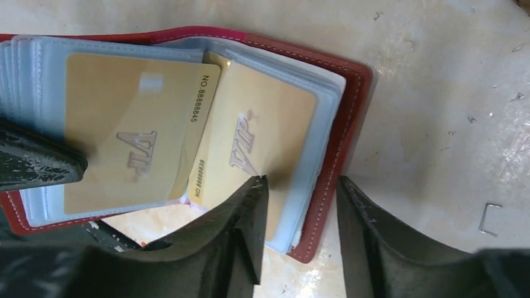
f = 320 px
Q1. Planning a pinch grasp on the tan card seen at column 138, row 102: how wide is it, in mm?
A1. approx. 55 mm

Q2. What's the z-distance of the tan card seen at column 138, row 102 from the camera, in mm?
A2. approx. 128 mm

